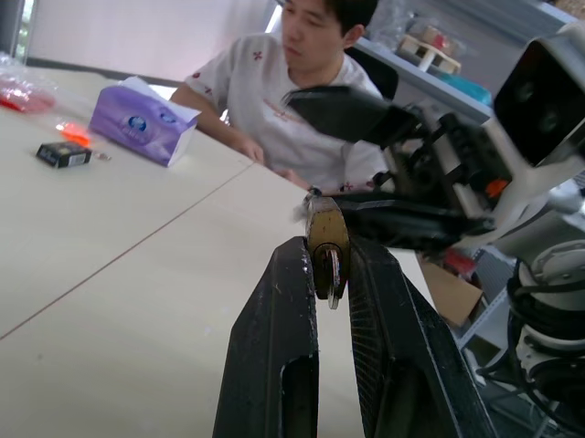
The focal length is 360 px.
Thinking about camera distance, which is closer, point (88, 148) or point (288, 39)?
point (88, 148)

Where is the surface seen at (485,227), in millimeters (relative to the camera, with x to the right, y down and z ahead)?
(84, 3, 157)

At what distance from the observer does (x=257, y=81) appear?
0.945 m

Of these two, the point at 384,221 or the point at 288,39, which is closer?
the point at 384,221

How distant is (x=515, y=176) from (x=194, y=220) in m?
0.346

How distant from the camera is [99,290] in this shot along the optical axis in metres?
0.270

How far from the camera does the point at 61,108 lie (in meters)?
0.499

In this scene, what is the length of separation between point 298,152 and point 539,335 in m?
0.755

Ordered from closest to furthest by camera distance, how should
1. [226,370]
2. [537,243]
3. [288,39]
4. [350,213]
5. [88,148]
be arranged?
[226,370] < [350,213] < [537,243] < [88,148] < [288,39]

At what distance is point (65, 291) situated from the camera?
0.255 meters

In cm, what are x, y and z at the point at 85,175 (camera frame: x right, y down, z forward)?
(-22.9, -5.1, 39.7)

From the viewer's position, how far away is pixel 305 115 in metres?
0.177

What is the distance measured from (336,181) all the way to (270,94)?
0.293 metres

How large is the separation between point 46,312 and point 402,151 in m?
0.245

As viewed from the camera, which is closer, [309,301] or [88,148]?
[309,301]

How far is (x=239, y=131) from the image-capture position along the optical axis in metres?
0.986

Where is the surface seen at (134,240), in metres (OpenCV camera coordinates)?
(-0.150, 0.018, 0.343)

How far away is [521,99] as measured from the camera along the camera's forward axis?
15.1 cm

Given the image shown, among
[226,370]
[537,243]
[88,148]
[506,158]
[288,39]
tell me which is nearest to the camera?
[226,370]

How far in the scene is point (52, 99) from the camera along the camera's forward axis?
0.499 m

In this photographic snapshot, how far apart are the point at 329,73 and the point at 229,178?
1.577 ft

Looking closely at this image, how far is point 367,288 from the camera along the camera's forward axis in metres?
0.072

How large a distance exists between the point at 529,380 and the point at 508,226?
191 millimetres
